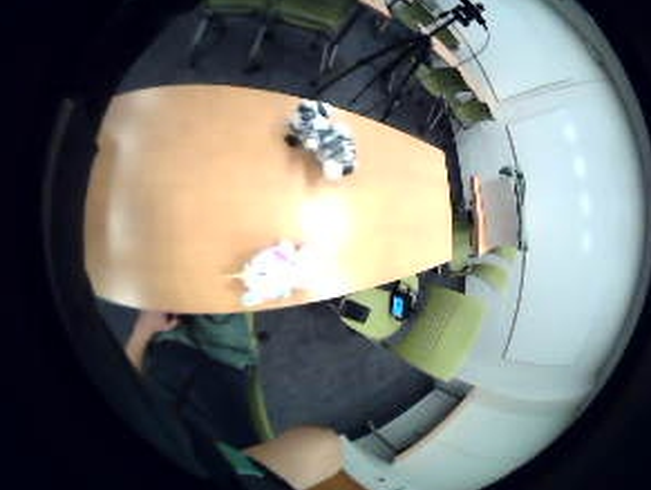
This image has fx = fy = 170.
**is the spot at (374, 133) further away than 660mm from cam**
no

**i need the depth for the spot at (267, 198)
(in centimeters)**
Close to 29.5cm.

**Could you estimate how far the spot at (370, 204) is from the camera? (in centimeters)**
It's roughly 38.8cm from the lens.

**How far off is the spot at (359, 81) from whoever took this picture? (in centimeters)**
Depth: 116.8cm.

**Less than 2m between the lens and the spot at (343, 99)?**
yes

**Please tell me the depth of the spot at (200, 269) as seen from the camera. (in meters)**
The spot at (200, 269) sits about 0.251m away.

